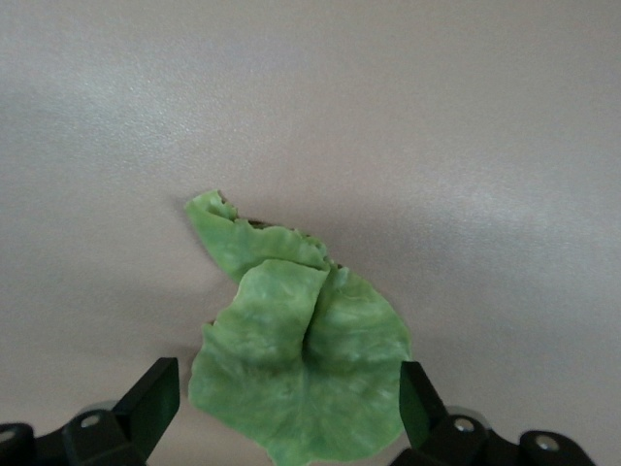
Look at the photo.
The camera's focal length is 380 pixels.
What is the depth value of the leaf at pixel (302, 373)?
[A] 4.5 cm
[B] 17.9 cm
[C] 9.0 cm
[B]
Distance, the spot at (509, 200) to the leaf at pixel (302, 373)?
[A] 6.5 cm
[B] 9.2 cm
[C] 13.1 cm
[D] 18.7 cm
[C]
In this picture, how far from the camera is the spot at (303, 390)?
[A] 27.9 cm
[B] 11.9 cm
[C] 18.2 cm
[C]
